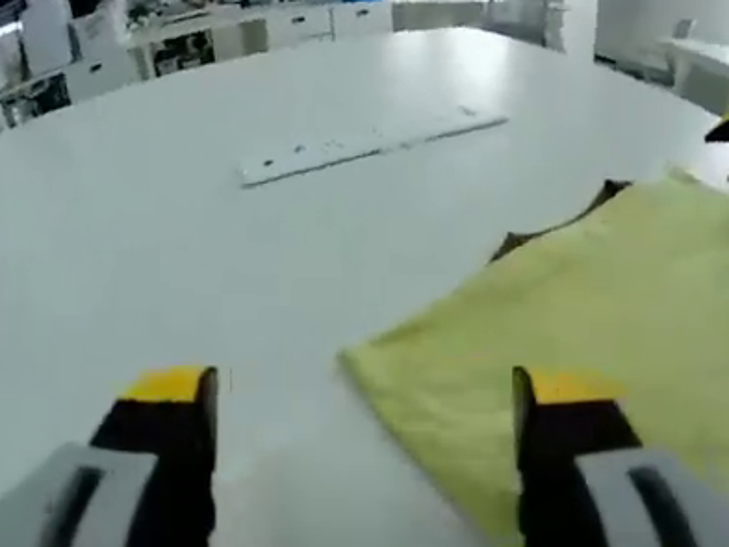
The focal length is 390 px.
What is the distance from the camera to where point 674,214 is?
24.4 cm

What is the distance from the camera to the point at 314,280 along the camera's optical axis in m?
0.23

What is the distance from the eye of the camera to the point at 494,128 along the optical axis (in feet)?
1.25

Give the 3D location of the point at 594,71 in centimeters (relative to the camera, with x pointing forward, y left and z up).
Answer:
(59.5, -46.0, 37.6)

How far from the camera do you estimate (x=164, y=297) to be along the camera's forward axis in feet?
0.71

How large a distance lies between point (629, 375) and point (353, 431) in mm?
135

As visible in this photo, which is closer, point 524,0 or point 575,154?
point 575,154

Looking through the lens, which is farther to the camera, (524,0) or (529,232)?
(524,0)

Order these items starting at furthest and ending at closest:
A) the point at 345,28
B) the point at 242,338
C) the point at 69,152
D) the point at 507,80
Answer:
1. the point at 345,28
2. the point at 507,80
3. the point at 69,152
4. the point at 242,338

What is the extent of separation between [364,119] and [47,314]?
14.10 inches

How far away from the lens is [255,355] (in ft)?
0.62

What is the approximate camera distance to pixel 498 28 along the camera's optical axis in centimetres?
228.6

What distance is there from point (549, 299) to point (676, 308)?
8.8cm

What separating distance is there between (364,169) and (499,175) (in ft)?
0.38

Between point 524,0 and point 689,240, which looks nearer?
point 689,240

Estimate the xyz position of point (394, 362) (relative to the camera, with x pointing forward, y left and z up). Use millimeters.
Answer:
(180, -14, -42)

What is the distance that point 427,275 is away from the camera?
0.23 m

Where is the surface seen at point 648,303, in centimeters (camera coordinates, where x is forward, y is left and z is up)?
(18.8, -16.7, -2.5)

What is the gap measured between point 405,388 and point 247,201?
0.646 feet

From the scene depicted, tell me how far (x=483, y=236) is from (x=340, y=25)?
2260 millimetres

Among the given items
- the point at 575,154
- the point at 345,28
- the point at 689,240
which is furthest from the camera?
the point at 345,28

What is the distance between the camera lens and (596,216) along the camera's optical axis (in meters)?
0.25

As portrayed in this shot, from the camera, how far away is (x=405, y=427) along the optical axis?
15.7cm
